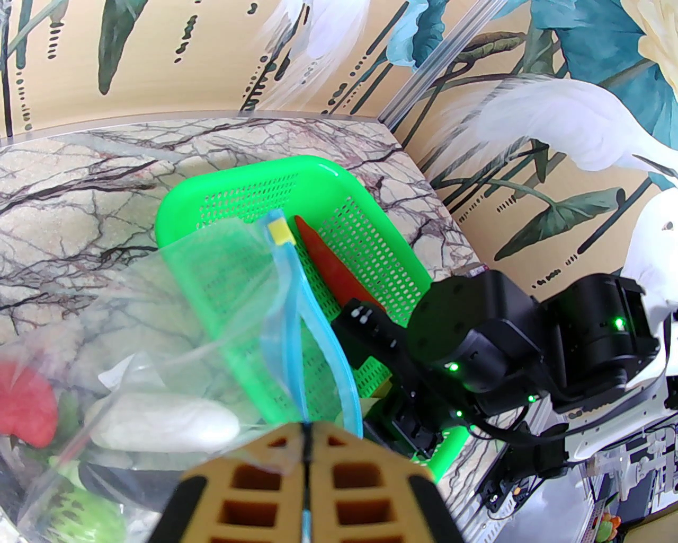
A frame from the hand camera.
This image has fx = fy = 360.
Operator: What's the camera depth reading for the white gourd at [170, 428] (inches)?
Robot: Approximately 8.4 in.
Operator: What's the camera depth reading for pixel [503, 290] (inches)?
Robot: Approximately 6.4 in.
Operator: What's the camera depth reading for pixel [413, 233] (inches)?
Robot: Approximately 24.3 in.
